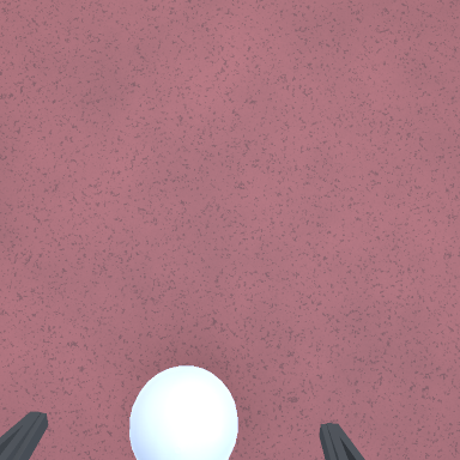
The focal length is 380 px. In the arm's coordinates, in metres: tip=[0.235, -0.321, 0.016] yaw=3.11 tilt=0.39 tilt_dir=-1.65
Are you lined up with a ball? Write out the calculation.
Ball: at (183, 417)
Going straight down, the gripper lands at: (186, 404)
Offset right in the picture: about -0.001 m
Offset up in the picture: about -0.003 m
Picture right, in the arm's axes = (cos(yaw), sin(yaw)) = (cos(3.11), sin(3.11)) = (-1.000, 0.032)
Picture up, in the arm's axes = (-sin(yaw), cos(yaw)) = (-0.032, -1.000)
Move = offset right * picture right + offset up * picture up = -0.001 * (-1.000, 0.032) + (-0.003) * (-0.032, -1.000) = (0.001, 0.003) m
Target = tip + move = (0.235, -0.321) + (0.001, 0.003) = (0.236, -0.318) m
Length of the move = sqrt(0.001^2 + 0.003^2) = 0.003 m
Lined up (within 0.02 m)? 0.003 < 0.02, so yes
